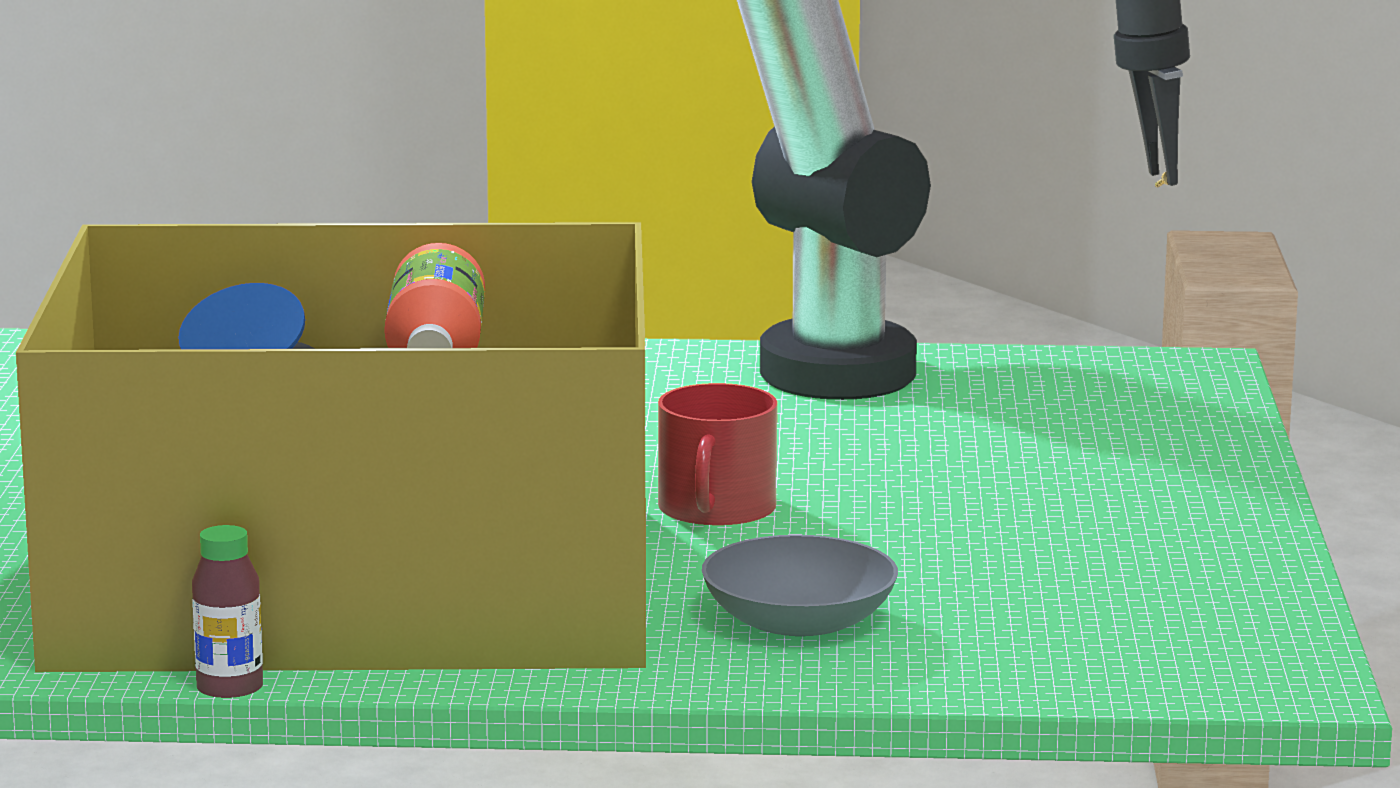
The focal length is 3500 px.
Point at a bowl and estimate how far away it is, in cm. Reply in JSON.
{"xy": [799, 582], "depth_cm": 242.2}
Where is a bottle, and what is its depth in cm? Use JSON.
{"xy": [226, 615], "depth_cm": 223.5}
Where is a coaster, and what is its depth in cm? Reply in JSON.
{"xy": [244, 319], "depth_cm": 245.3}
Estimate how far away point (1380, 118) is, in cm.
490.7
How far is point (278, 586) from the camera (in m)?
2.278
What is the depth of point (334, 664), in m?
2.296
